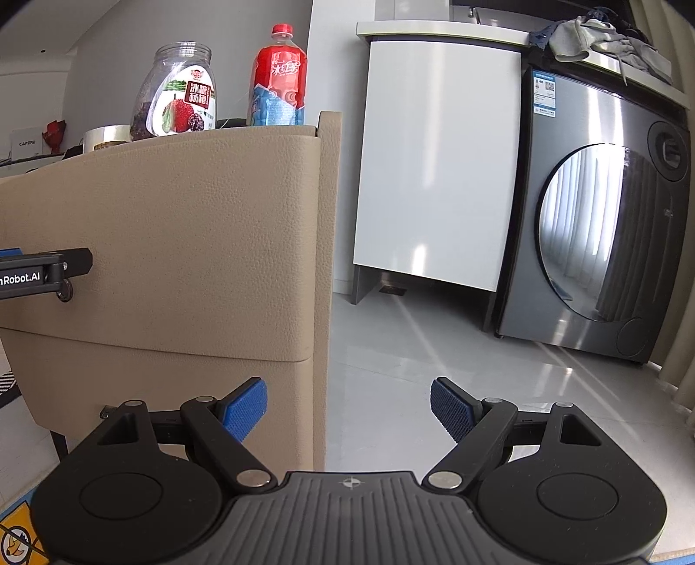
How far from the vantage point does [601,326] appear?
75.5 centimetres

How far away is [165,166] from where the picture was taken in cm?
17.7

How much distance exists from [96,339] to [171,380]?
0.081m

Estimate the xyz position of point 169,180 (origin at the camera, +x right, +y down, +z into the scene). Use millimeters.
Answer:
(-119, -86, 181)

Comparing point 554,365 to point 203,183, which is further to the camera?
point 554,365

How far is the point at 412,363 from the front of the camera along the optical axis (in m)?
0.799

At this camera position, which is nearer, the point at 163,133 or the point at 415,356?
the point at 163,133

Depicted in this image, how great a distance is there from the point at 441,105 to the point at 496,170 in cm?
24.1

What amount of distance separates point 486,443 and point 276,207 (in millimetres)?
175

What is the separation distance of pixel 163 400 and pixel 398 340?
73.0 centimetres

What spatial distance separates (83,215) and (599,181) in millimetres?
1022

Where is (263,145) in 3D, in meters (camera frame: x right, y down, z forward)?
(-0.052, -0.101, 0.178)

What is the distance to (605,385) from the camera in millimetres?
683

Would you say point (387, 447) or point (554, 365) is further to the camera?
point (554, 365)

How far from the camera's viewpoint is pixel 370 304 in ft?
3.733

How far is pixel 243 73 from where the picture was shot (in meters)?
1.475

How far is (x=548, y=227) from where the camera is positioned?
0.729m

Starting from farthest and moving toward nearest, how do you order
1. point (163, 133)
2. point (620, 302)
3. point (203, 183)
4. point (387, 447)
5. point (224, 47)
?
point (224, 47) > point (620, 302) > point (387, 447) > point (163, 133) > point (203, 183)

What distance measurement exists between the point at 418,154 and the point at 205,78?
0.736 meters

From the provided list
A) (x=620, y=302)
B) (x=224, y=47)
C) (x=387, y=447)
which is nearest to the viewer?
(x=387, y=447)

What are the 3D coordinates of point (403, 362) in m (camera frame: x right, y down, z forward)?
(0.140, 0.134, 0.803)

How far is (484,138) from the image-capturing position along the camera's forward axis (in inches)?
29.66

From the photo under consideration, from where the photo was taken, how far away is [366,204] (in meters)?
0.962
